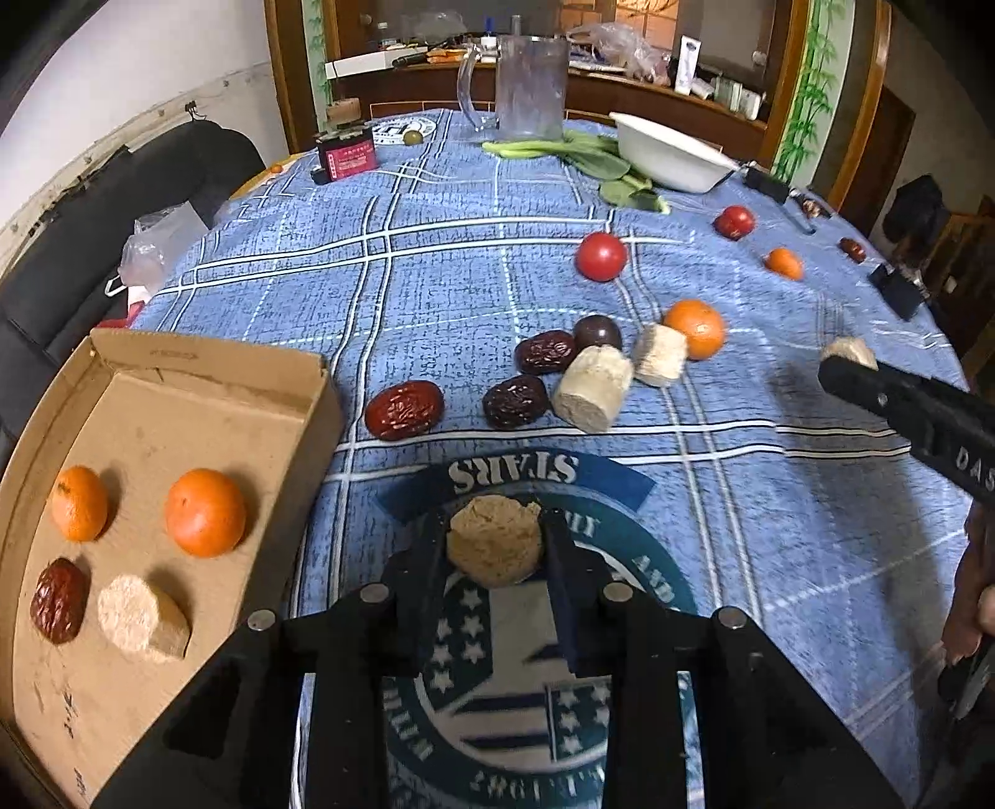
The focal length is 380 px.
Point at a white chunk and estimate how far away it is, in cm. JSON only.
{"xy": [589, 397], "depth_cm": 13.9}
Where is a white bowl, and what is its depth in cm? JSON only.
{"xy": [668, 155], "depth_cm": 27.6}
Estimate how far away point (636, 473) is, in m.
0.147
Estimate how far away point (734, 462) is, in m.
0.150
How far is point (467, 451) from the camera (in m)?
0.151
